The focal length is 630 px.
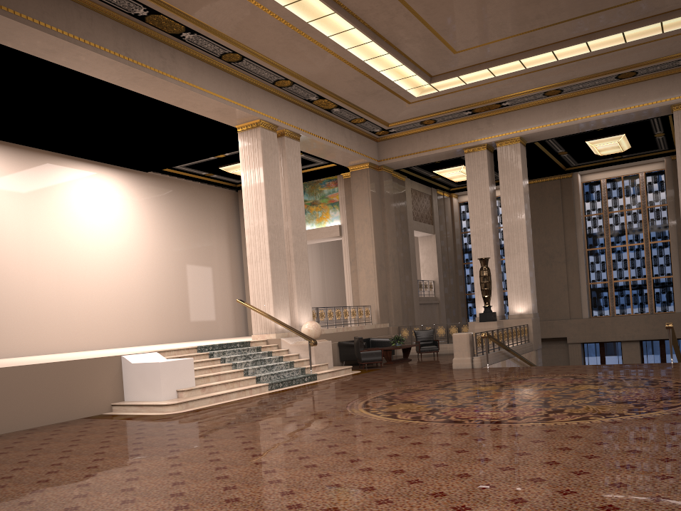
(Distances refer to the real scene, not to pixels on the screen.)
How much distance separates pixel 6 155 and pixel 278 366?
8.85m

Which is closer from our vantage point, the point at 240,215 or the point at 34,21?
the point at 34,21

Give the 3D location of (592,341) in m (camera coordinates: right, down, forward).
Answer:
(9.58, 3.24, 23.56)

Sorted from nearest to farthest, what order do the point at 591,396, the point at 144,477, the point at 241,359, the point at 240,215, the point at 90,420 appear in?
the point at 144,477, the point at 591,396, the point at 90,420, the point at 241,359, the point at 240,215

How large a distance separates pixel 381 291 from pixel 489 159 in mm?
5314

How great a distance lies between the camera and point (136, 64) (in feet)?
40.8

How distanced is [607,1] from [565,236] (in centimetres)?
1252

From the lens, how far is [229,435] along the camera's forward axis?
7.47 metres

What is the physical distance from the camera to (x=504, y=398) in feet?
29.1

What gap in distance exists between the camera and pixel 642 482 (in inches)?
167

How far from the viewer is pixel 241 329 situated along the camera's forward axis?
23008 millimetres

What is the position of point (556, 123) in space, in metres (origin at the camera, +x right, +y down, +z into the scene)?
(6.19, -3.75, 18.39)

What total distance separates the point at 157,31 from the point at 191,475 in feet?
32.9

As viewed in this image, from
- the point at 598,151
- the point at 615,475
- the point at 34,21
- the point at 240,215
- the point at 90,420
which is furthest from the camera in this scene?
the point at 240,215

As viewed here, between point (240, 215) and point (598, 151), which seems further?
point (240, 215)

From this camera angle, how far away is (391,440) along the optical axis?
638 cm

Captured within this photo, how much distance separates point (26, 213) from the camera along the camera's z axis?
53.5 feet

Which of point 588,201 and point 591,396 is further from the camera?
point 588,201

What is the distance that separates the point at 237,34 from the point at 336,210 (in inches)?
372

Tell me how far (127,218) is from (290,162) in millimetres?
5713

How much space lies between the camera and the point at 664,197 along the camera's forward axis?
23.6m

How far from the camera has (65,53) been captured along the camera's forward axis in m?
11.6

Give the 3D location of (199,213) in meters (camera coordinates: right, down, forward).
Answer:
(-4.85, -1.42, 21.86)
